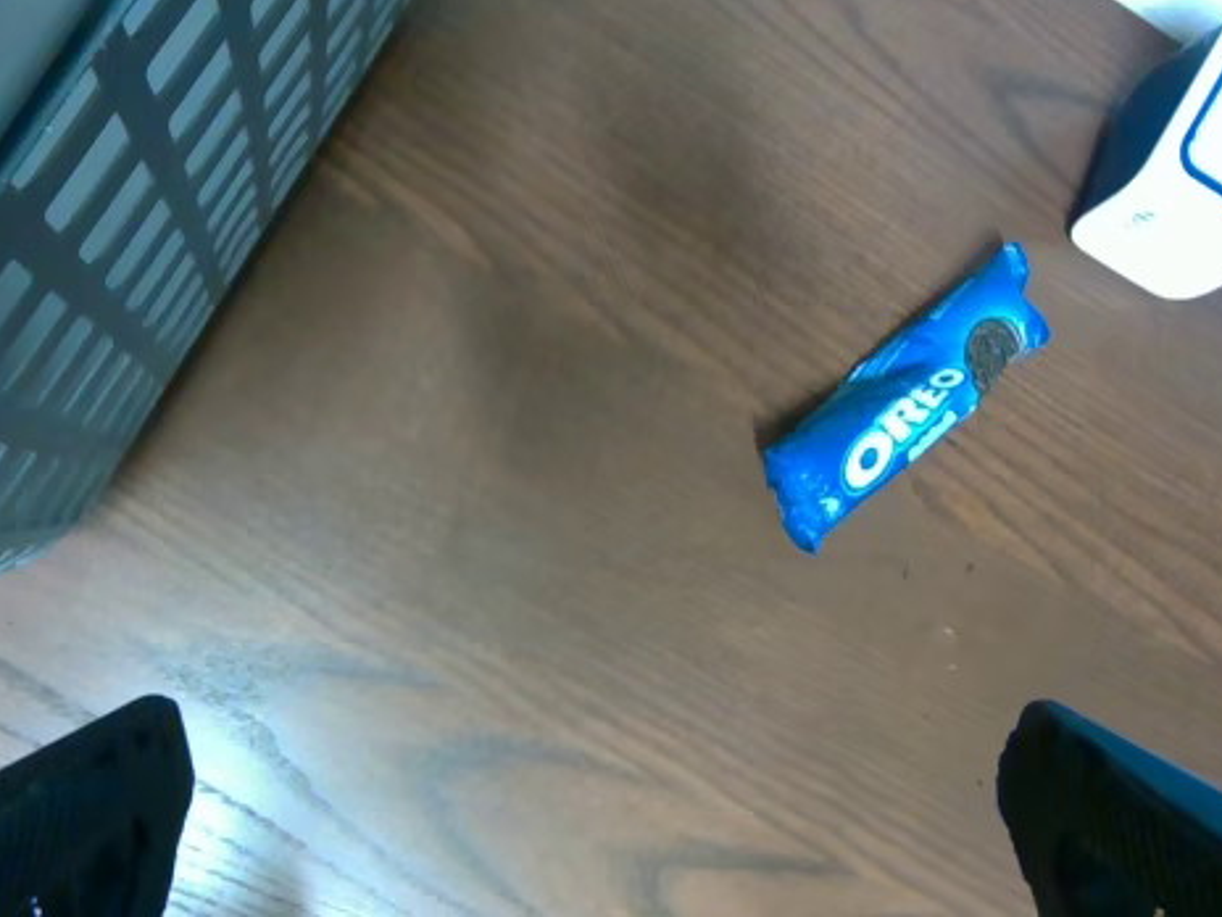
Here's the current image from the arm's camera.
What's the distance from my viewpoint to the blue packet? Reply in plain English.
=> The blue packet sits about 0.416 meters away.
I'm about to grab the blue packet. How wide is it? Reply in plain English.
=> Approximately 0.054 meters.
